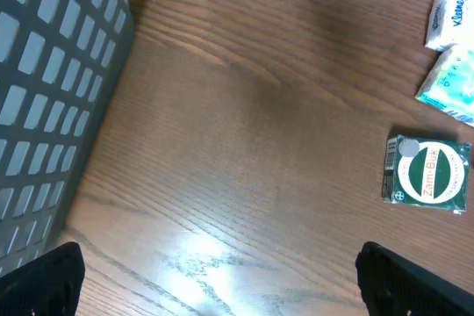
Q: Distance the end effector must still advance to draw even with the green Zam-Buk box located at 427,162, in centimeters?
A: 15.8
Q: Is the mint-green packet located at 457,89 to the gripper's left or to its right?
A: right
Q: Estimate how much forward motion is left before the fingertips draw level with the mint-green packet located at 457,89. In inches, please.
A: 7.2
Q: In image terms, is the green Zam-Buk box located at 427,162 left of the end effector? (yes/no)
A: no
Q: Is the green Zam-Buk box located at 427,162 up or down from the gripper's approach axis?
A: down
